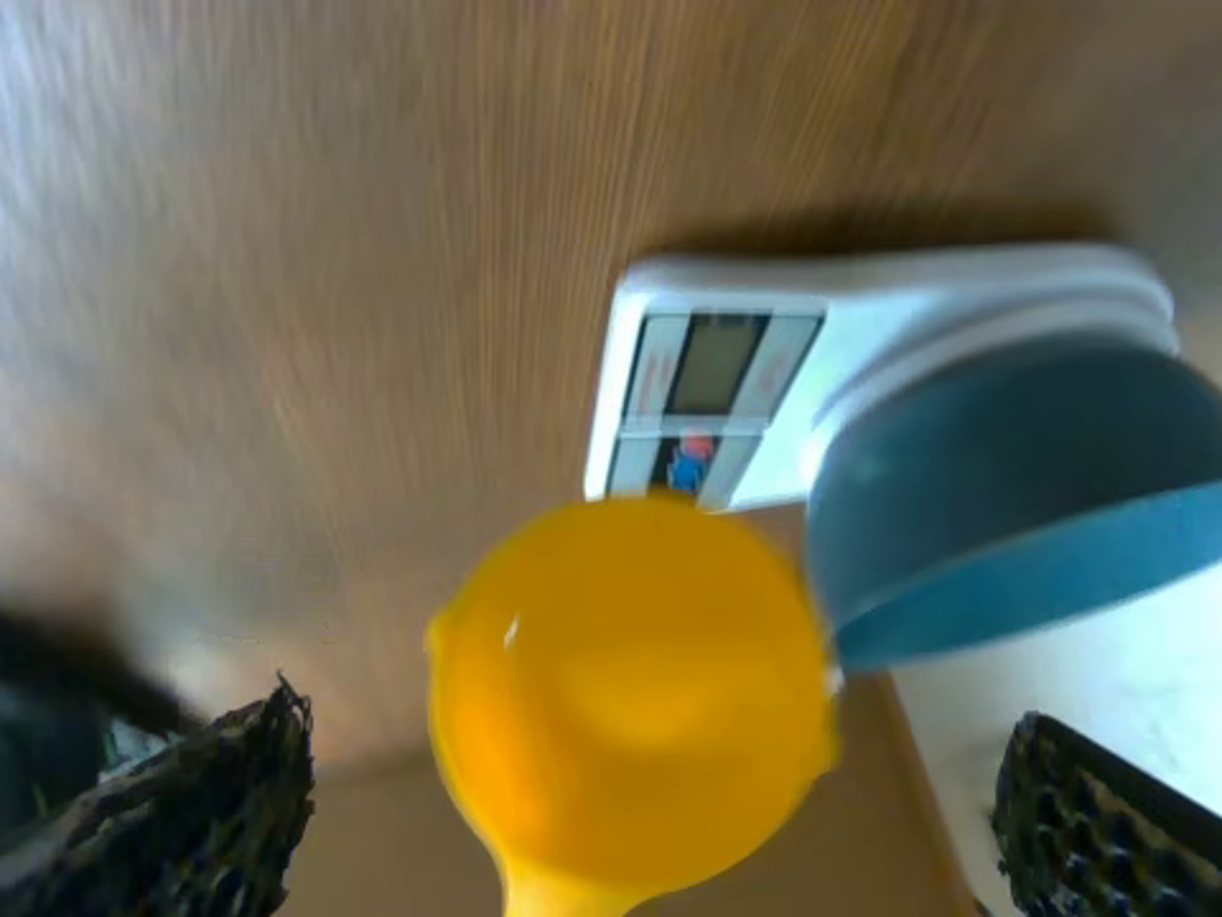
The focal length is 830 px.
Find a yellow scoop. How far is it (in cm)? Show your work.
Location: (630, 691)
Opposite edges: (446, 782), (810, 611)
Span in the image = √((810 − 446)² + (782 − 611)²) = 402 px
True span ≈ 6.6 cm
Distance from the camera = focal length × true span / span in the image = 830 × 6.6 / 402 = 13.6 cm
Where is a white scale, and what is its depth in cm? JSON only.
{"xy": [759, 347], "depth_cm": 26.2}
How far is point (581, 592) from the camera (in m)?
0.136
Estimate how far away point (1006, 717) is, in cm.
88.8
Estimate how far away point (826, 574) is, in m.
0.275
